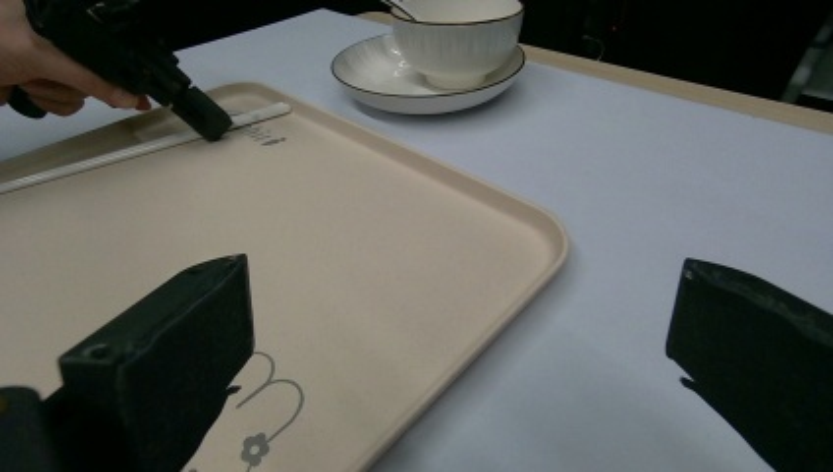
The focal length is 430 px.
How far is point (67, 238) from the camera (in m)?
0.28
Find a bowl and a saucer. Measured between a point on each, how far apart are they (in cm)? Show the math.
Bowl: at (458, 42), depth: about 33.8 cm
Saucer: at (380, 79), depth: about 41.2 cm
Difference in the image plane: about 6.8 cm
Depth difference = 41.2 - 33.8 = 7.4 cm
Distance = sqrt(difference in the image plane^2 + depth difference^2) = sqrt(6.8^2 + 7.4^2) = 10.0 cm
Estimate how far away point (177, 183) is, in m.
0.32
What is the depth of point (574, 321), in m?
0.20
